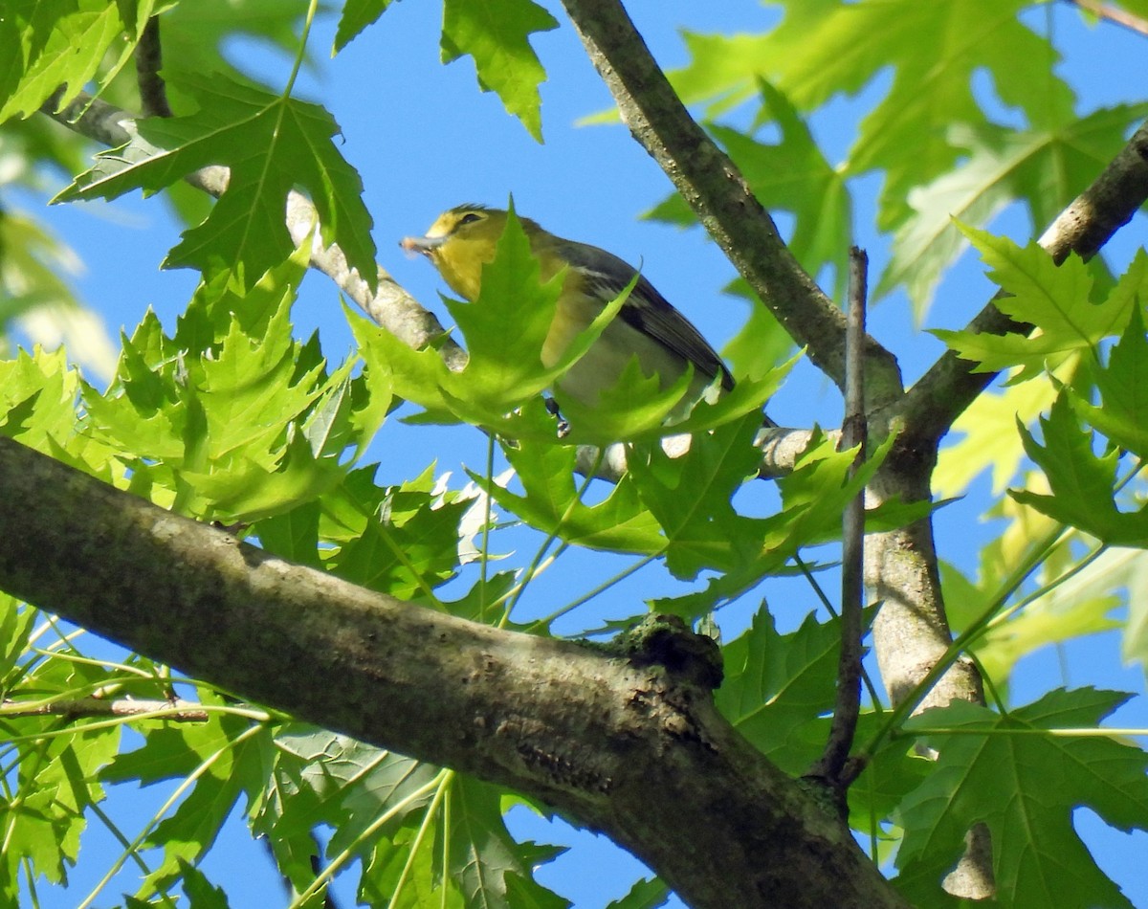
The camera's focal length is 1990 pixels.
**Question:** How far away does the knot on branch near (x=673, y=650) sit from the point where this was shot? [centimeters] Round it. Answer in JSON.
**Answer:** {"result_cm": 60}

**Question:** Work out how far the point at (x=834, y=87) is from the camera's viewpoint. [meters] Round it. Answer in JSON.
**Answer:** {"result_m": 1.04}

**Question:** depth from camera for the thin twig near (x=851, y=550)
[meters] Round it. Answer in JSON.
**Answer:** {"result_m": 0.62}

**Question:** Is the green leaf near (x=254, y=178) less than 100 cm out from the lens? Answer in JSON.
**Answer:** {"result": true}

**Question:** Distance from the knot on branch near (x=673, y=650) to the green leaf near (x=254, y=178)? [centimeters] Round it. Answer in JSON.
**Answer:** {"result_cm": 31}

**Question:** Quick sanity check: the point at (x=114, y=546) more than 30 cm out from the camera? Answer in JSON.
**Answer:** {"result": true}

